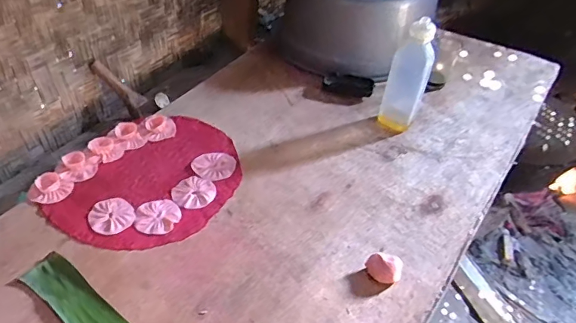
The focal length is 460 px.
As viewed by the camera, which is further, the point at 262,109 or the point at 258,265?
the point at 262,109

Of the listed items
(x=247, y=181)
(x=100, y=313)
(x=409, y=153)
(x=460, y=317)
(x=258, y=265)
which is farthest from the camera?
(x=460, y=317)

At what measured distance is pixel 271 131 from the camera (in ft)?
3.089

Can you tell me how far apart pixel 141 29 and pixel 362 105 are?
543 millimetres

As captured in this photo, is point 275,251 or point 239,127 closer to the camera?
point 275,251

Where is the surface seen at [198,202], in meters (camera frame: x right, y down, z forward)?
(-0.157, 0.073, 0.771)

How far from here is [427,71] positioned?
2.895 feet

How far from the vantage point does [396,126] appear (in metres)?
0.976

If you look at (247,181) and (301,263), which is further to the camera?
(247,181)

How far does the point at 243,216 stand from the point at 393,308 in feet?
0.910

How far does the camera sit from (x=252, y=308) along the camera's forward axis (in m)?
0.630

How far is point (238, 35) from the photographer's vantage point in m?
1.287

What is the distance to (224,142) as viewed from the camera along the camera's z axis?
910mm

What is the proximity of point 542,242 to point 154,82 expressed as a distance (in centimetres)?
168.9

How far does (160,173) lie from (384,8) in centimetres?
62.1

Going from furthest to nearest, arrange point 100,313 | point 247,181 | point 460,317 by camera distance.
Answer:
point 460,317
point 247,181
point 100,313

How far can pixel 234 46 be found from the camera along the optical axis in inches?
50.41

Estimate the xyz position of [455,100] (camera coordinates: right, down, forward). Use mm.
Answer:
(361, -129, 1060)

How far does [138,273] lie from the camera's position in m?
0.653

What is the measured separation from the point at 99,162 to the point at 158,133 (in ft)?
0.440

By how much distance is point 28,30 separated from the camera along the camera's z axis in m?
0.830

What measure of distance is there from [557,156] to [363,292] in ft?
4.740

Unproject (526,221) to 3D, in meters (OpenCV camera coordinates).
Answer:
(0.997, 0.264, 2.026)
